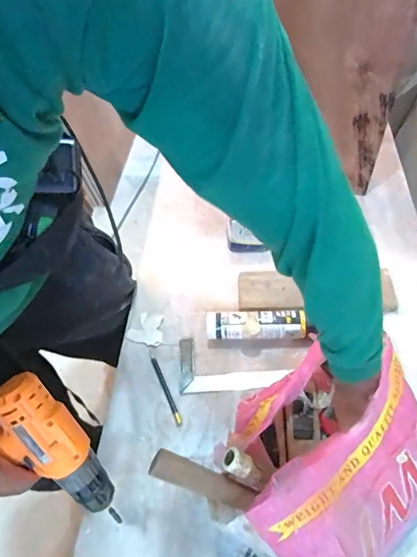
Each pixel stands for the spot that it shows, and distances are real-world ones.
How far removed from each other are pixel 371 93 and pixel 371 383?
0.546m

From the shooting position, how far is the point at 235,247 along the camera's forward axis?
2.763 ft

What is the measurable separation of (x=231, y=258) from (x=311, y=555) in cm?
54.7

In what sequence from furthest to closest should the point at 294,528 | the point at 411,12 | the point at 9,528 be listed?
the point at 9,528
the point at 411,12
the point at 294,528

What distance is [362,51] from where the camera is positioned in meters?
0.685

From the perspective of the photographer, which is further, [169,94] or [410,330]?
[410,330]

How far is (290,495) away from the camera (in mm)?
416

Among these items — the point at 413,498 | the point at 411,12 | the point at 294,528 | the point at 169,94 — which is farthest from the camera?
the point at 411,12

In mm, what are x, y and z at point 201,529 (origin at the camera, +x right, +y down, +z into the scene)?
(-9, 350, 555)

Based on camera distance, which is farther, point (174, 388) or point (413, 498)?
point (174, 388)

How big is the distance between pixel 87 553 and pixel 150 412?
20.4 cm

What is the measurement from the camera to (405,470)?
18.28 inches

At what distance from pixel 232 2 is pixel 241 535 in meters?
0.467

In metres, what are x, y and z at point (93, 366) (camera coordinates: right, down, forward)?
(-0.355, 0.273, 1.251)

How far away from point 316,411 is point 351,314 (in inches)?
10.52

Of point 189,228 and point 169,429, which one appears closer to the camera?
point 169,429

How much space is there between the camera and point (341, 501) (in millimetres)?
430

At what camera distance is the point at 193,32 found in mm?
185

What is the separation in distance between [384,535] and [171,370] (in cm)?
39.1

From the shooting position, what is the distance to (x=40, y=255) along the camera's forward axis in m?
0.418

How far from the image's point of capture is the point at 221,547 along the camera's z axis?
536 millimetres

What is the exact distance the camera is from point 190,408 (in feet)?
2.166

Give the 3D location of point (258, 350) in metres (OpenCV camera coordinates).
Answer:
(0.091, 0.130, 0.710)
